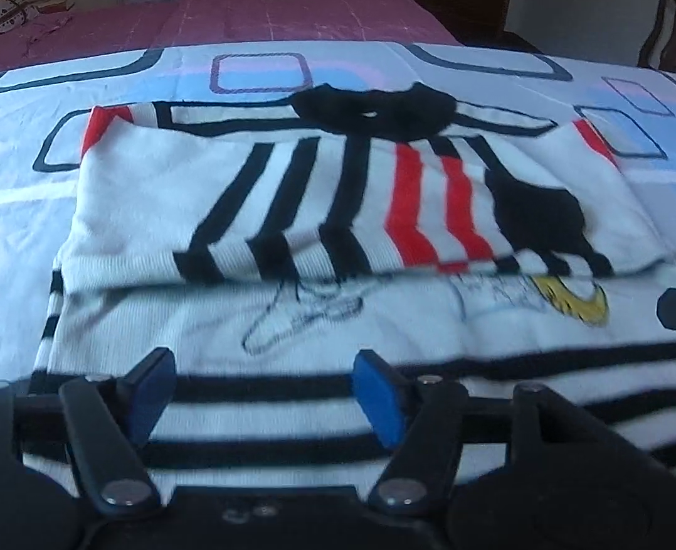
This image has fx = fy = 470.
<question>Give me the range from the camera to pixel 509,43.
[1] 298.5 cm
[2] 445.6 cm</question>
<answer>[1] 298.5 cm</answer>
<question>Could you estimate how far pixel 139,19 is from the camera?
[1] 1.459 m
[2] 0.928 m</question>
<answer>[1] 1.459 m</answer>
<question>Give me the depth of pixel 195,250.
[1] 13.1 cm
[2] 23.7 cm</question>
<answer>[2] 23.7 cm</answer>
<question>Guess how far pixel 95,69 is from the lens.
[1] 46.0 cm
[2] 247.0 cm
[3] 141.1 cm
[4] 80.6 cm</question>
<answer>[1] 46.0 cm</answer>
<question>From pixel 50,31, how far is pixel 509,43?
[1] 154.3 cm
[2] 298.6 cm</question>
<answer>[2] 298.6 cm</answer>
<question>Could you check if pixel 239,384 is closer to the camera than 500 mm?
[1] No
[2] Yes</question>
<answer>[2] Yes</answer>
